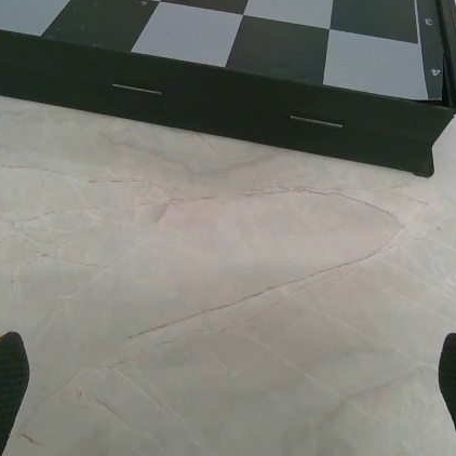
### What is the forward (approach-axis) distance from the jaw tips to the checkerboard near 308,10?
149 mm

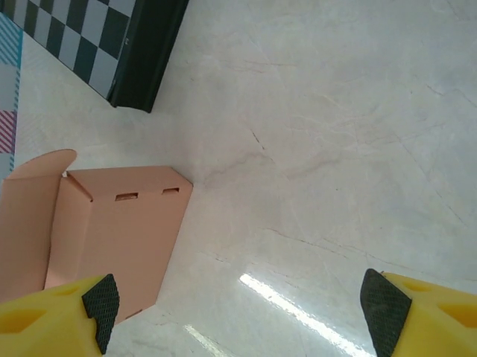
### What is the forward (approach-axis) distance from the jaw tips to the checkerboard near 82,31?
280 mm

